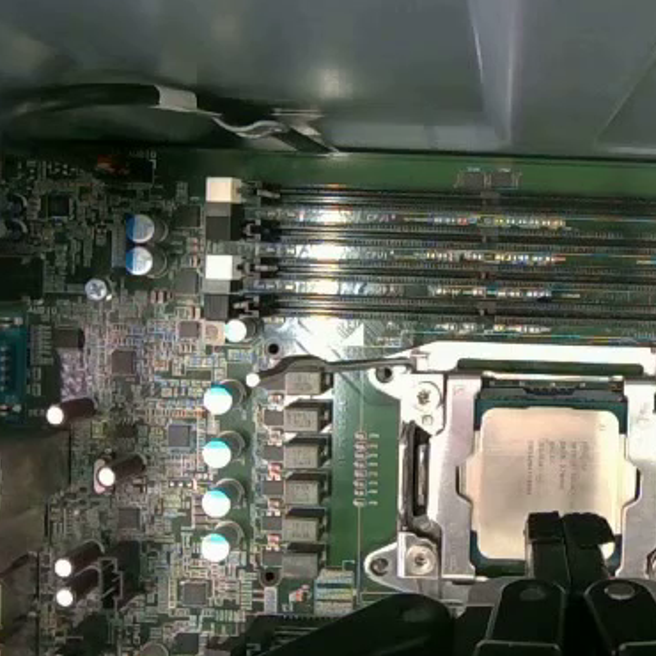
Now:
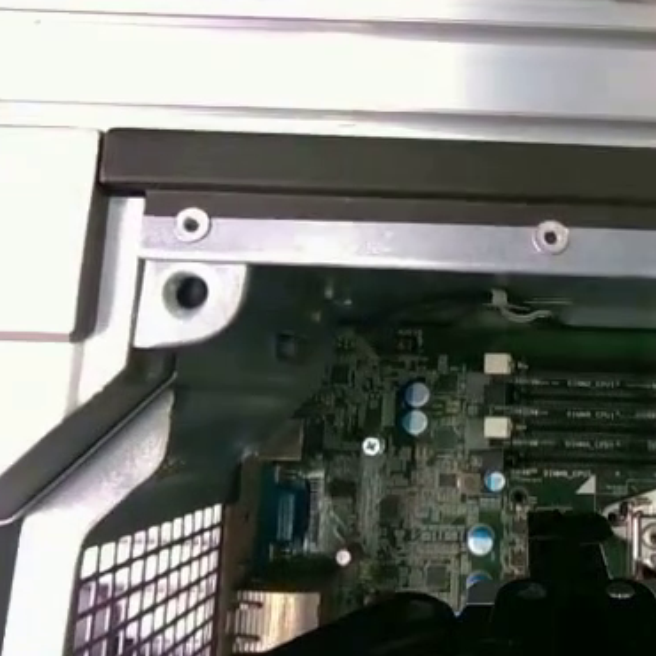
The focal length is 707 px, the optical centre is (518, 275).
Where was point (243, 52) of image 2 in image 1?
out of view
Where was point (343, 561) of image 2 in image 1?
[55, 417]
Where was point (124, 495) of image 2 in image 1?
out of view
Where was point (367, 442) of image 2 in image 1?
[92, 284]
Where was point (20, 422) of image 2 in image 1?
out of view
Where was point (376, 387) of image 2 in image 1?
[103, 220]
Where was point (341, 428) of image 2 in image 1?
[63, 268]
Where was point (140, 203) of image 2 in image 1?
out of view
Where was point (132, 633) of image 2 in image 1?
out of view
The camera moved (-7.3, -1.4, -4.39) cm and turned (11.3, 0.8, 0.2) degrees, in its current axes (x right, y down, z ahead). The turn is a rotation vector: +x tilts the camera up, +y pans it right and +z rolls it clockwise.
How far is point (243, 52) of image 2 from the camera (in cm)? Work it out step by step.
Same point in image 1: out of view, so can't triangulate
Depth by eye: about 28.5 cm
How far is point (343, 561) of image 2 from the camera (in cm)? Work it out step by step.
Same point in image 1: (55, 417)
Lens distortion: too large to triangulate
Depth by eye: about 22.0 cm
